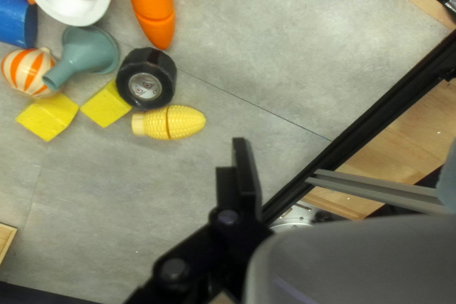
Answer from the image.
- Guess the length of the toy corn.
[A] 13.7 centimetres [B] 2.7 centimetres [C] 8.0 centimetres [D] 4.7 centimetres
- [C]
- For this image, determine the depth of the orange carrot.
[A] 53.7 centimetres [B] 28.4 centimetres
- [B]
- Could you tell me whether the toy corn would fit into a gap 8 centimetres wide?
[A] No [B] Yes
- [B]
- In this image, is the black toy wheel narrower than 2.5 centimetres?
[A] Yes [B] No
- [B]
